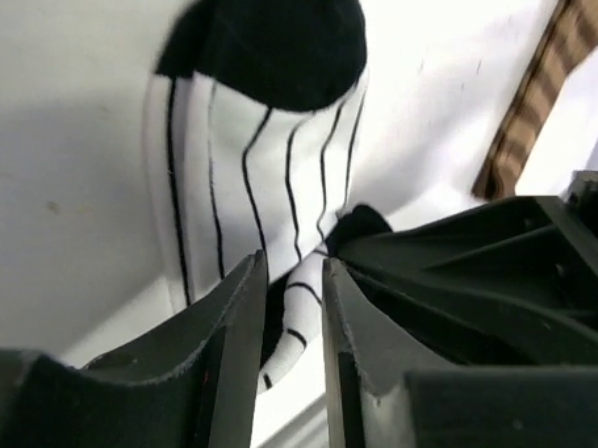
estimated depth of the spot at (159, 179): 0.138 m
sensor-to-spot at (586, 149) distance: 0.607 m
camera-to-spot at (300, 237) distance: 0.183 m
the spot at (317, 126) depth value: 0.159 m
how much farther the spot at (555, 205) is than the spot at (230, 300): 0.064 m
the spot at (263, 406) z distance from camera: 0.246 m
